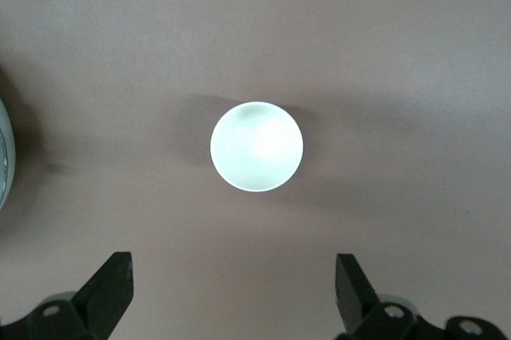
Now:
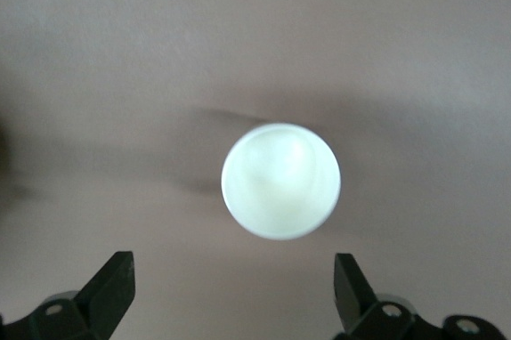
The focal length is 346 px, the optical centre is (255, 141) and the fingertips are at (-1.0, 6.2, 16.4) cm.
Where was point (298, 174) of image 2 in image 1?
[277, 148]
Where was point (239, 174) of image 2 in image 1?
[225, 146]
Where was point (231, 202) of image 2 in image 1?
[222, 170]
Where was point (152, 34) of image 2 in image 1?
[155, 35]
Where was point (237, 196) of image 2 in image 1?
[226, 165]
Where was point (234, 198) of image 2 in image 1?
[224, 166]
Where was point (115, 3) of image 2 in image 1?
[124, 11]
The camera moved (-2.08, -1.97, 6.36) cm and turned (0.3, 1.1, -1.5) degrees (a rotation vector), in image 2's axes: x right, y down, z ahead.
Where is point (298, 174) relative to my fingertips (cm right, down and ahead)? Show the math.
Same point in image 1: (277, 148)
Lens distortion: small
With the camera's turn undone = (277, 148) rotated by (-0.3, -1.1, 1.5) degrees = (270, 150)
Parallax in x = 270 - 298 = -28 px
Pixels from centre = 270 - 255 = 15 px
Depth = (focal length * move right - pixels from centre * move ahead) / parallax = (346 * (-2.08) - 15 * 6.36) / (-28) = (-719.68 - 95.4) / (-28) = -815.08 / (-28) = 29.1 cm
Right of the camera = (x - centre x) * depth / focal length = (298 - 255) * 29.1 / 346 = 3.6 cm
Down from the camera = (y - centre y) * depth / focal length = (174 - 141) * 29.1 / 346 = 2.8 cm
Offset = (right, down, depth) - fingertips = (3.6, 2.8, 29.1) - (-1.0, 6.2, 16.4) = (4.6, -3.4, 12.7) cm
Is that point where the fingertips would close? no
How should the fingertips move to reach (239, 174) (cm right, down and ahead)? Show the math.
Same point in image 1: (225, 146)
Lens distortion: small
With the camera's turn undone = (225, 146) rotated by (-0.3, -1.1, 1.5) degrees = (218, 147)
Parallax in y = 147 - 174 = -27 px
Pixels from centre = 147 - 141 = 6 px
Depth = (focal length * move down - pixels from centre * move ahead) / parallax = (346 * (-1.97) - 6 * 6.36) / (-27) = (-681.62 - 38.16) / (-27) = -719.78 / (-27) = 26.7 cm
Right of the camera = (x - centre x) * depth / focal length = (239 - 255) * 26.7 / 346 = -1.2 cm
Down from the camera = (y - centre y) * depth / focal length = (174 - 141) * 26.7 / 346 = 2.5 cm
Offset = (right, down, depth) - fingertips = (-1.2, 2.5, 26.7) - (-1.0, 6.2, 16.4) = (-0.2, -3.7, 10.3) cm
Is that point where the fingertips would close? no
